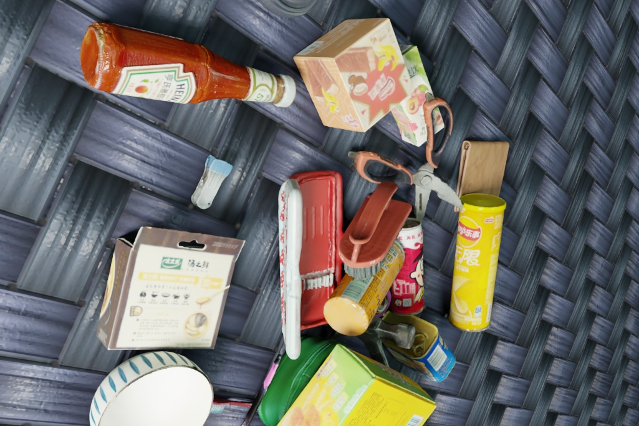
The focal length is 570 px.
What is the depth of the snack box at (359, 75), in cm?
66.6
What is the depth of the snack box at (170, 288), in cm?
58.4
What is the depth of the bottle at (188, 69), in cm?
55.2
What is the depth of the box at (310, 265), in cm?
68.2
